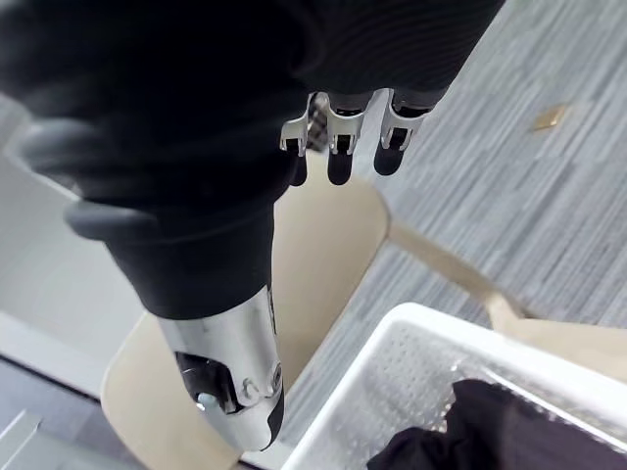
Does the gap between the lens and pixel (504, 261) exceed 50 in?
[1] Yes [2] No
2
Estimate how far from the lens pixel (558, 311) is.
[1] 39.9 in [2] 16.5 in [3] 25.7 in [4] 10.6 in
3
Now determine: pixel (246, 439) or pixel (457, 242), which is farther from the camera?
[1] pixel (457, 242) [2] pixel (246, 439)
1
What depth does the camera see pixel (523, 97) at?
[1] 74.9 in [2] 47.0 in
2
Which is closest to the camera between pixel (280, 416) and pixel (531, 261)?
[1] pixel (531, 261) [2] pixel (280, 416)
2
